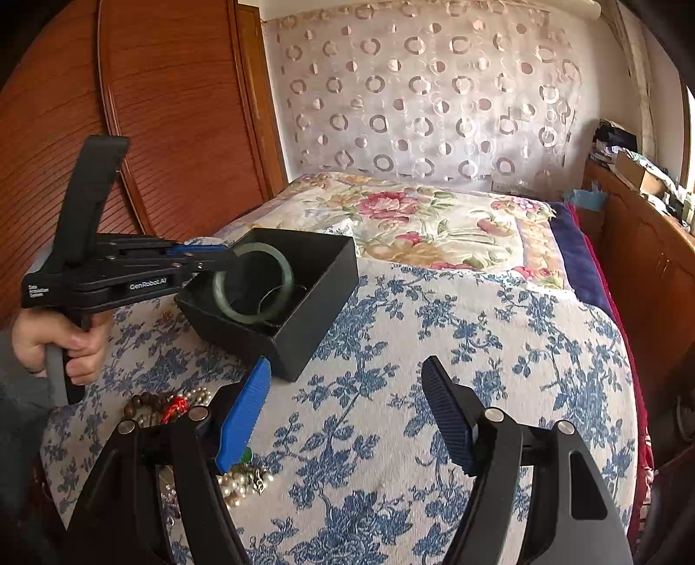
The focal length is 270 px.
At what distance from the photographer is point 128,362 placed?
230 millimetres

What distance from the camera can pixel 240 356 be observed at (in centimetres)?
21.4

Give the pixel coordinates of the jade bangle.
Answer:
(252,313)

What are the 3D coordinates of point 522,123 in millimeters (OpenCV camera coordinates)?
(1212, -1166, 1258)

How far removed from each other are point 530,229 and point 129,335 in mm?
1219

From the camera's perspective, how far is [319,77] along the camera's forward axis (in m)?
1.57

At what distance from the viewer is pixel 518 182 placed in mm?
1539

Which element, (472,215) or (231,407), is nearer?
(231,407)

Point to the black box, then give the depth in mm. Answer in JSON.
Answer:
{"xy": [312, 322], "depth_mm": 205}

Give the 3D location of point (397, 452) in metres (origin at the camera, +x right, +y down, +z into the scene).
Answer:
(0.033, 0.103, 0.150)

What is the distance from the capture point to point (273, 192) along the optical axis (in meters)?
1.41

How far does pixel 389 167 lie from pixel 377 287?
1.94 meters

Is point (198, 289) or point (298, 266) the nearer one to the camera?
point (198, 289)

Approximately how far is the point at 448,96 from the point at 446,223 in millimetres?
1221

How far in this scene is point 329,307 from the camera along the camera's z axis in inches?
8.84

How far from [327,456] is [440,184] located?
207.6 cm

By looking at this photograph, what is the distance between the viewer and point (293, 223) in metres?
1.02

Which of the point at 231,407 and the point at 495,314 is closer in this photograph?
the point at 231,407

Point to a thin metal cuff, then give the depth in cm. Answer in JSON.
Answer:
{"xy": [282, 295], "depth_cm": 23.5}

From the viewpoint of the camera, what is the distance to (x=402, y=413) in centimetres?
17.0

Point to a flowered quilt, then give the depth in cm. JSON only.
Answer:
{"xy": [434, 217], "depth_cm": 99.0}
